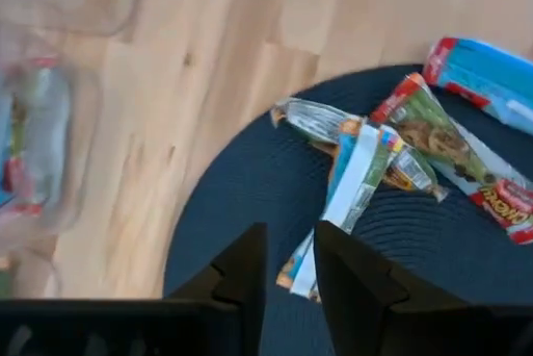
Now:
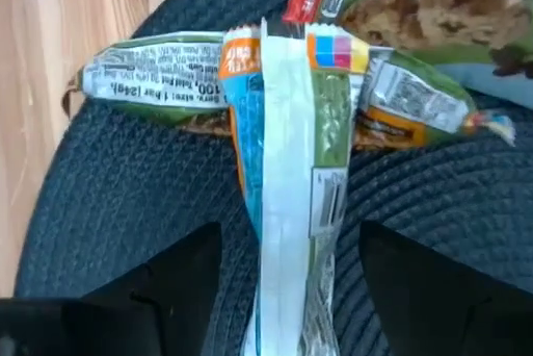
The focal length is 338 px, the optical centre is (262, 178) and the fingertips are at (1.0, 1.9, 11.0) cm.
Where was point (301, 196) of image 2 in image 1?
[353, 191]
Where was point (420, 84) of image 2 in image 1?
[417, 166]
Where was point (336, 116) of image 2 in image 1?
[379, 165]
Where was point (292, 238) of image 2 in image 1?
[346, 203]
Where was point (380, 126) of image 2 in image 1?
[395, 176]
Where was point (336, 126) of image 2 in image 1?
[378, 169]
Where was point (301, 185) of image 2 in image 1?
[354, 187]
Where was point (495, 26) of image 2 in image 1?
[457, 155]
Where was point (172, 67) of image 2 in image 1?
[321, 119]
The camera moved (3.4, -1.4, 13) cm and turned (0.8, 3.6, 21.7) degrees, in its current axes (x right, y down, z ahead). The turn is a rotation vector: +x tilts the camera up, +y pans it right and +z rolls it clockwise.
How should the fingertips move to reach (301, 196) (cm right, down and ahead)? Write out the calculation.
Same point in image 1: (353, 191)
Lens distortion: small
Corrected for the turn = (353, 191) rotated by (-0.8, -3.6, -21.7) degrees = (330, 165)
Parallax in y = 165 - 196 = -31 px
Pixels from centre = 165 - 178 = -13 px
Depth = (focal length · move down - pixels from centre · move ahead) / parallax = (338 · (-1.4) - (-13) · 13) / (-31) = (-473.2 - (-169)) / (-31) = -304.2 / (-31) = 9.8 cm
Right of the camera = (x - centre x) · depth / focal length = (301 - 262) · 9.8 / 338 = 1.1 cm
Down from the camera = (y - centre y) · depth / focal length = (196 - 178) · 9.8 / 338 = 0.5 cm
Offset = (right, down, depth) - fingertips = (1.1, 0.5, 9.8) - (1.0, 1.9, 11.0) = (0.1, -1.4, -1.2) cm
If I closed now, would that point be between the fingertips? maybe
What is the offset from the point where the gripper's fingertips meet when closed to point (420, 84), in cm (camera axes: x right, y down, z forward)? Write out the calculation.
Same point in image 1: (417, 166)
Lens distortion: small
Corrected for the turn = (417, 166) rotated by (-0.8, -3.6, -21.7) degrees = (378, 120)
Parallax in x = 378 - 420 = -42 px
Pixels from centre = 378 - 262 = 116 px
Depth = (focal length · move right - pixels from centre · move ahead) / parallax = (338 · 3.4 - 116 · 13) / (-42) = (1149.2 - 1508) / (-42) = -358.8 / (-42) = 8.5 cm
Right of the camera = (x - centre x) · depth / focal length = (420 - 262) · 8.5 / 338 = 4.0 cm
Down from the camera = (y - centre y) · depth / focal length = (84 - 178) · 8.5 / 338 = -2.4 cm
Offset = (right, down, depth) - fingertips = (4.0, -2.4, 8.5) - (1.0, 1.9, 11.0) = (3.0, -4.3, -2.5) cm
If I closed now, would that point be between the fingertips? no
